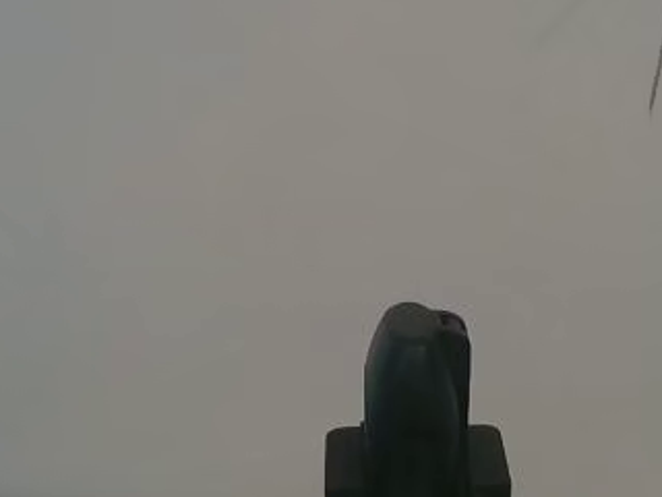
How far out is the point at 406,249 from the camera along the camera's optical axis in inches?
14.13

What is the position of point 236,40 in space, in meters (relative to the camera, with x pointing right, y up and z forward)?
(-0.041, 0.092, 0.369)

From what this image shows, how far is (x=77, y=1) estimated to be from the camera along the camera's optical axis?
1.233 feet

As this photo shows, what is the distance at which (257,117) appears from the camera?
1.204 ft

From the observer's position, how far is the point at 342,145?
363 mm

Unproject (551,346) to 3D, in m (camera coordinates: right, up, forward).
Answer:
(0.097, -0.043, 0.352)

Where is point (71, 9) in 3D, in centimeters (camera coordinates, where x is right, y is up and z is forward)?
(-11.6, 10.7, 37.6)

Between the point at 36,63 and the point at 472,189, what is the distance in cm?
20.4

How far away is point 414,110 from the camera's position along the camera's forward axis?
0.36m

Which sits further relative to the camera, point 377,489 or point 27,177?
point 27,177

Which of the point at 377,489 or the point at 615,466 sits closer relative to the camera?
the point at 377,489

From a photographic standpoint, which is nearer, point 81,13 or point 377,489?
point 377,489

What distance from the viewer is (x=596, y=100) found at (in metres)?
0.35

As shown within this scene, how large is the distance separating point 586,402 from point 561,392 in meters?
0.01

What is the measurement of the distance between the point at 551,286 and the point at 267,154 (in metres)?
0.14

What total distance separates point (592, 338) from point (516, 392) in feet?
0.14

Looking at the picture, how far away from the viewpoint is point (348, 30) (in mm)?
365

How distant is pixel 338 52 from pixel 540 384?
0.17m

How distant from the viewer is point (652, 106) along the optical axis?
351 mm

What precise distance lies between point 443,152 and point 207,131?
0.10m

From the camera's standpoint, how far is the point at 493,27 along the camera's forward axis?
0.36 m
